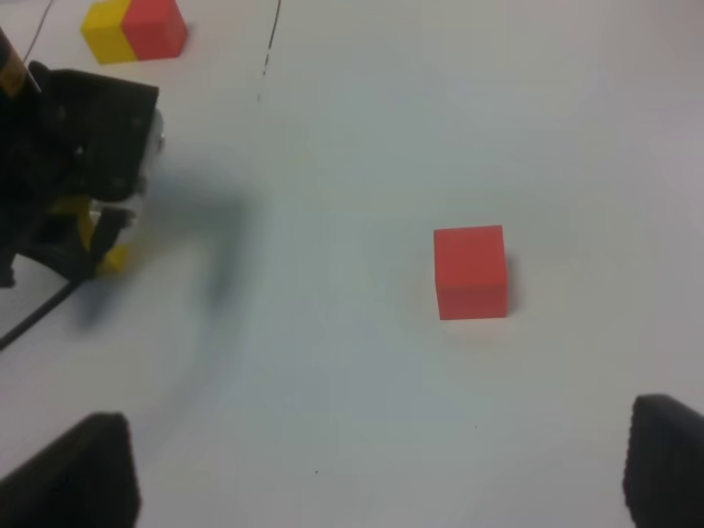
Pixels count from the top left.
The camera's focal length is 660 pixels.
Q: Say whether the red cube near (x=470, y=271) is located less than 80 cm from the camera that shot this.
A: yes
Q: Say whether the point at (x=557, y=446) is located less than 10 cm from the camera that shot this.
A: no
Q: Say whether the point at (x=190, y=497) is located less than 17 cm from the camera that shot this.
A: no
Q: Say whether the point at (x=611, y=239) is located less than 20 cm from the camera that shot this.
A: no
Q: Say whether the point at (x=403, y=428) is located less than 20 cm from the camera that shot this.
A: no
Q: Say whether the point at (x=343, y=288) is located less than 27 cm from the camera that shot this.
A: no
